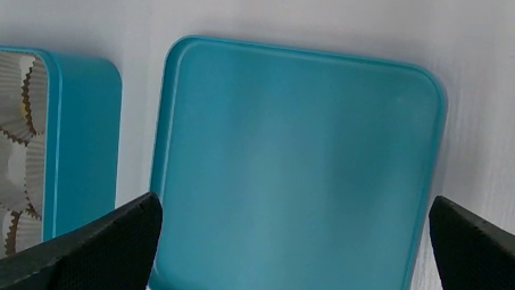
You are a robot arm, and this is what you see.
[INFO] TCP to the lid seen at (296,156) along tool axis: 94 mm.
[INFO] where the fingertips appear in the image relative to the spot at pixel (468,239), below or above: Above.
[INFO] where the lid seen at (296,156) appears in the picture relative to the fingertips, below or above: Above.
